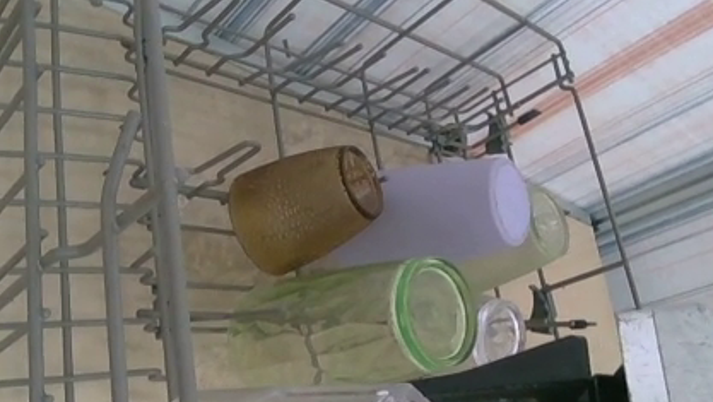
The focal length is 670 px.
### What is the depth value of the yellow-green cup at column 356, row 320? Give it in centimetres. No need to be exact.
35 centimetres.

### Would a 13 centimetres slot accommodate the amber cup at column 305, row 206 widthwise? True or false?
True.

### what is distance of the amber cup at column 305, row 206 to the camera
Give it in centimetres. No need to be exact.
40 centimetres.

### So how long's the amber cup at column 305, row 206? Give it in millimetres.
97 millimetres.

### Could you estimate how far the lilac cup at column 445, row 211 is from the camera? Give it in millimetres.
437 millimetres.

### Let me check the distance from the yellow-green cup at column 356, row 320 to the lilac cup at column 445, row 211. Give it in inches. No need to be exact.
5 inches.

